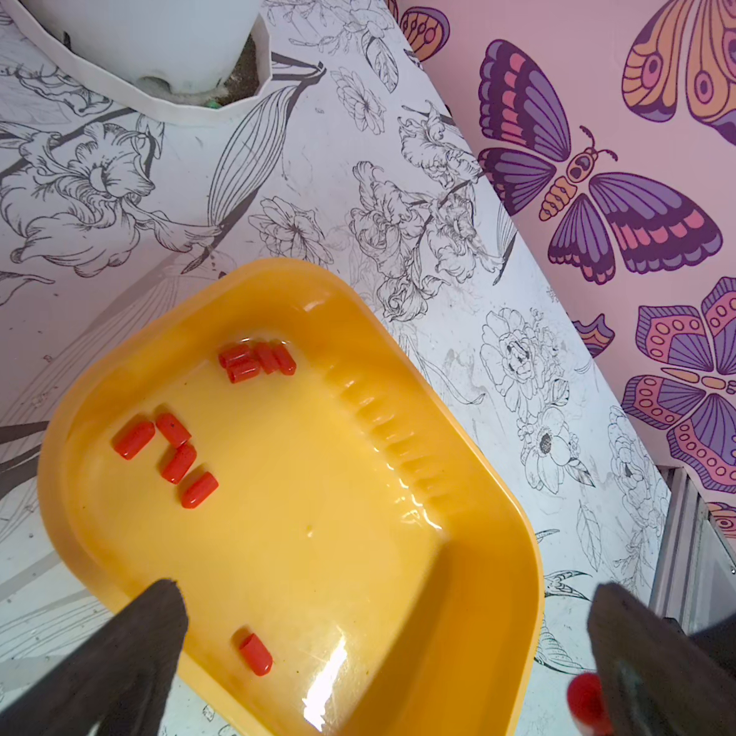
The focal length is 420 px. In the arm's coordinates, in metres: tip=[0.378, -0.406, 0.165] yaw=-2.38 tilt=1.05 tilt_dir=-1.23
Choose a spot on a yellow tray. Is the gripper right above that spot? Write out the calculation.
Yellow tray: at (356, 545)
Spot straight below the gripper: (208, 595)
Offset right in the image ≈ 0.083 m
Offset up in the image ≈ 0.025 m
Image right, in the arm's axes = (cos(yaw), sin(yaw)) = (cos(-2.38), sin(-2.38)) = (-0.724, -0.690)
Image up, in the arm's axes = (-sin(yaw), cos(yaw)) = (0.690, -0.724)
Move = offset right × image right + offset up × image up = 0.083 × (-0.724, -0.690) + 0.025 × (0.690, -0.724) = (-0.043, -0.075) m
New position = tip + move = (0.378, -0.406) + (-0.043, -0.075) = (0.335, -0.481) m
Distance to move = √((-0.043)² + (-0.075)²) = 0.086 m
Lined up (within 0.02 m)? 0.086 ≥ 0.02, so no
